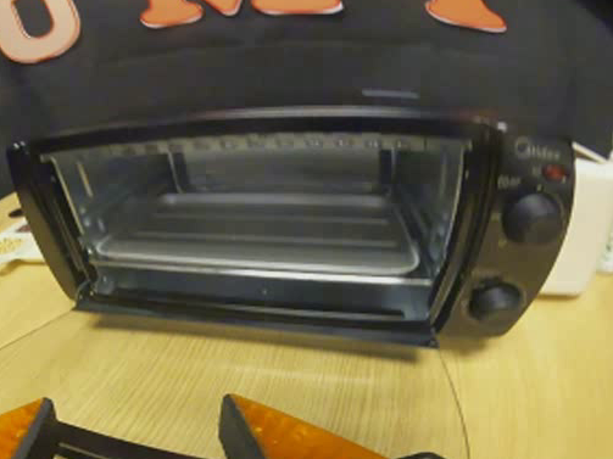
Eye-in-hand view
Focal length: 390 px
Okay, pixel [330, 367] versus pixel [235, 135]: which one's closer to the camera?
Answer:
pixel [235, 135]
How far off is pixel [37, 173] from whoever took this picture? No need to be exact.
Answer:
0.24 m
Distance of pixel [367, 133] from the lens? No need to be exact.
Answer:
0.21 m
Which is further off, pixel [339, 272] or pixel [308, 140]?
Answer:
pixel [339, 272]
